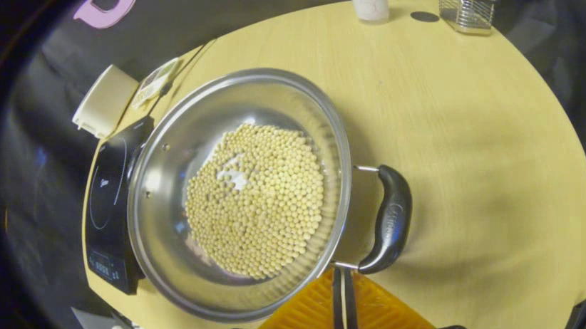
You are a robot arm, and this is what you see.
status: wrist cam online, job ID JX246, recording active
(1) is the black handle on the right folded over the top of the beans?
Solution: No, it sticks out to the side.
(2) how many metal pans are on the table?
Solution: One.
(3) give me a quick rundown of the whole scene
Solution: A shiny metal pan holding pale round beans or chickpeas, with a small white patch among them, sits on a light wood table. A black flat panel that looks like a cooktop is on the left, with a whitish container near it. Part of an orange gripper shows at the bottom, and the surroundings are dark.
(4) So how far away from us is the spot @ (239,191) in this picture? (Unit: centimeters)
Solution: 26.9 centimeters
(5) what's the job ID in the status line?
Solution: The job ID is JX246.
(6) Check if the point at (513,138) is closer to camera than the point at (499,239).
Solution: No
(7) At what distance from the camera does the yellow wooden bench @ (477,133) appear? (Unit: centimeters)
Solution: 19.1 centimeters
